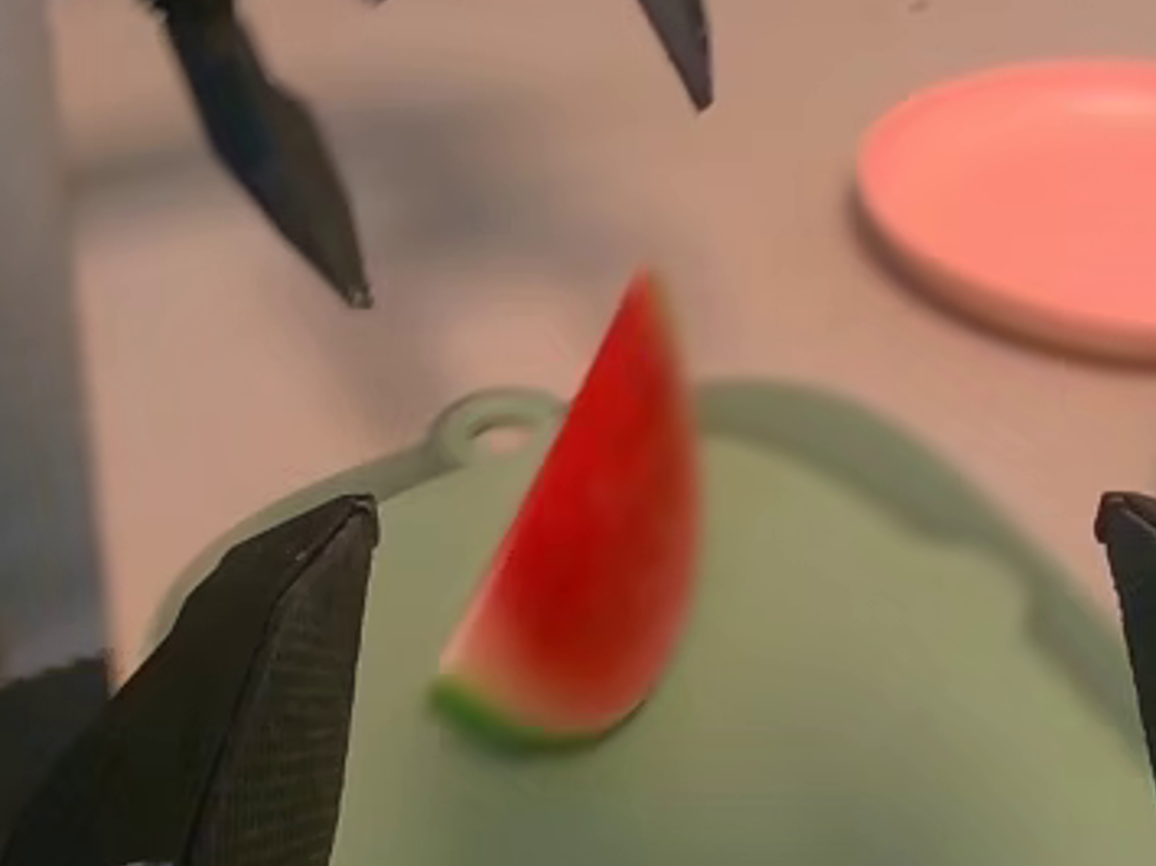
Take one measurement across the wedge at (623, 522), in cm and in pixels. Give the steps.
Actual span ≈ 9.1 cm
Edge pixels: (517, 736), (687, 395)
Span in the image = sqrt((687 - 517)^2 + (736 - 395)^2) = 381 px
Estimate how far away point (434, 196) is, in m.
0.474
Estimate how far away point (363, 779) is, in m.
0.277
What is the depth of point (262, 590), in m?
0.105
